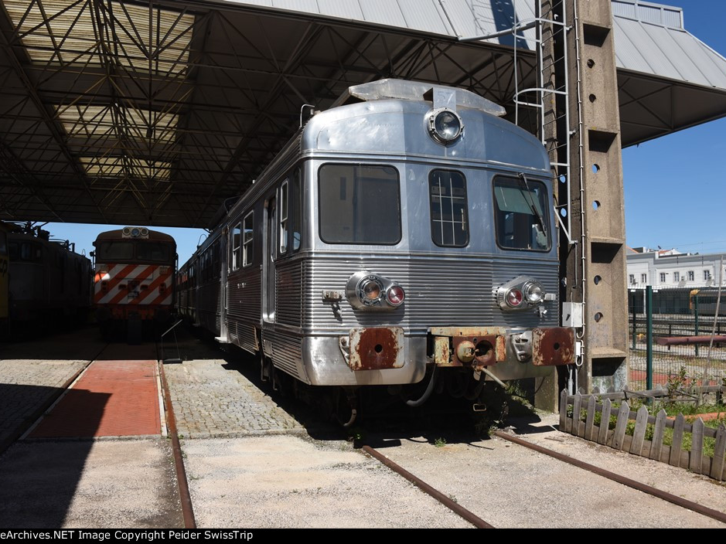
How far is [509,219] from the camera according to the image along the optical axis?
21.2 feet

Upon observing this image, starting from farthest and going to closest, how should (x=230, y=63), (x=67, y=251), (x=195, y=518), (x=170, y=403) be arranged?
(x=67, y=251) > (x=230, y=63) > (x=170, y=403) > (x=195, y=518)

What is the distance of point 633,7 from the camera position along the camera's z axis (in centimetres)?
1437

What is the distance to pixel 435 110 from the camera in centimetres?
618

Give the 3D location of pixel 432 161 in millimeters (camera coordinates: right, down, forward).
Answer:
(695, -1102, 6093)

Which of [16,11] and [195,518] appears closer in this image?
[195,518]

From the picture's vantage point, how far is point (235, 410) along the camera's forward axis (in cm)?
788

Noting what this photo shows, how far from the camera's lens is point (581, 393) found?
293 inches

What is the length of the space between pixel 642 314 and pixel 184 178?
20955 millimetres

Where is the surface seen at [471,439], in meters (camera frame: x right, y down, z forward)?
(1.15, 1.78, 6.47)

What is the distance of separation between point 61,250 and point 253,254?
1708 centimetres

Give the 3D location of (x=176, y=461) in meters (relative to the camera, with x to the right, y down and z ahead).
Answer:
(-1.63, 1.66, 5.27)

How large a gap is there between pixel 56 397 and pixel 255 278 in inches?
125

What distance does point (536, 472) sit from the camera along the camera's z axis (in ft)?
17.2

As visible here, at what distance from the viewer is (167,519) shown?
4.03 metres

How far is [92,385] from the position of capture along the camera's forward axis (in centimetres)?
931

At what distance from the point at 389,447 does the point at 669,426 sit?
2.81 m

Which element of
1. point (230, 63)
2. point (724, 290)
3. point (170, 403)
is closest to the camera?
point (170, 403)

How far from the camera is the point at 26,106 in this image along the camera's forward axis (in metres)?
19.1

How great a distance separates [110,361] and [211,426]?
262 inches

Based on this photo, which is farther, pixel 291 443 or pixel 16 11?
pixel 16 11

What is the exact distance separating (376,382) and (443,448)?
1.11 m

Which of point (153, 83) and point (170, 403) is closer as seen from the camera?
point (170, 403)
